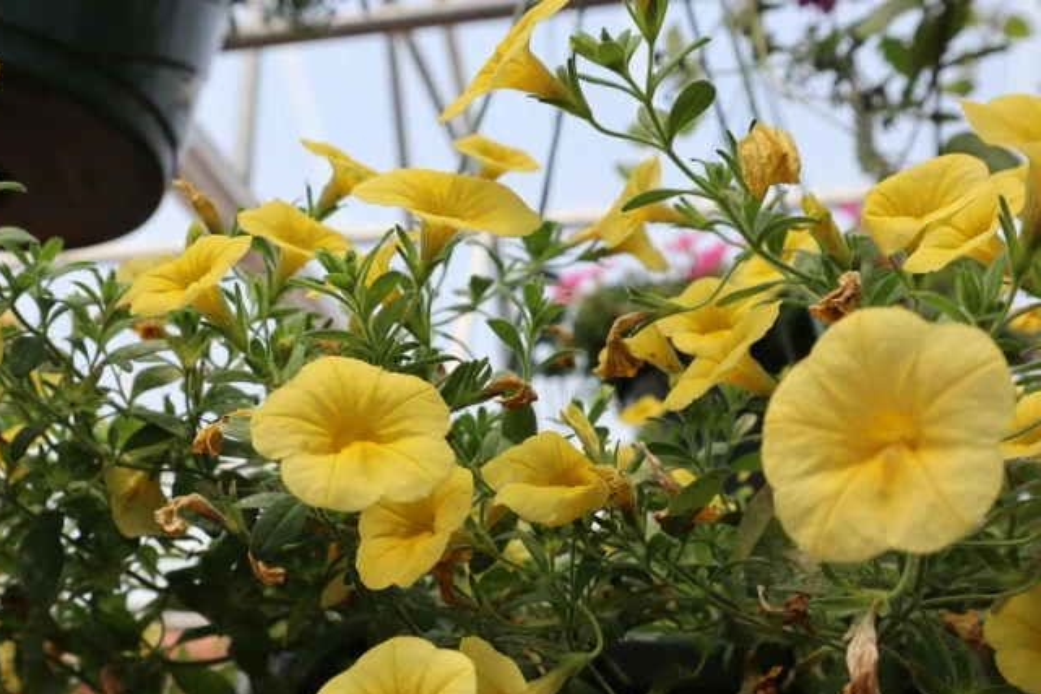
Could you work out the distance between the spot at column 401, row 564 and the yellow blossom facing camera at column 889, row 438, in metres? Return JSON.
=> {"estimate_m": 0.075}
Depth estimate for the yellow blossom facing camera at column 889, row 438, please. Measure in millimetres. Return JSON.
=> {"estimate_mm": 214}
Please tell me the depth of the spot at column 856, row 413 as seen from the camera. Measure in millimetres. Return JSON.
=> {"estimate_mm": 215}
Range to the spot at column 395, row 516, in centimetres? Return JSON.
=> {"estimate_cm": 26.9}
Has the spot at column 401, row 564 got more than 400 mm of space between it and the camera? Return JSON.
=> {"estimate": false}
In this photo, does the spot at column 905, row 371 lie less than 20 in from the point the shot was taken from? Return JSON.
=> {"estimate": true}
